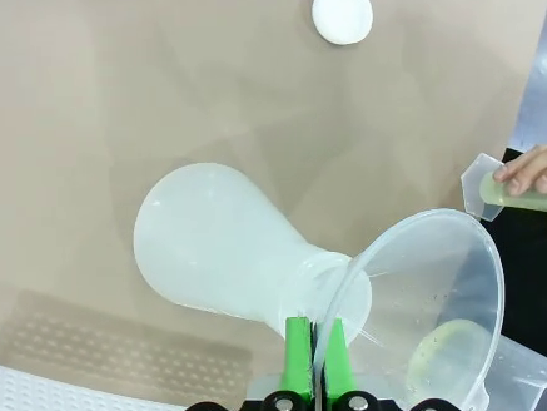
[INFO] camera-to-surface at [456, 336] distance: 6.7 inches.
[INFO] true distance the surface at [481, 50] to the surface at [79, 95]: 16.1 inches.
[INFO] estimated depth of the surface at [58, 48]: 10.6 inches.
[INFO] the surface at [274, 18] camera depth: 13.3 inches.
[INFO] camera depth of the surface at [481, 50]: 17.7 inches.
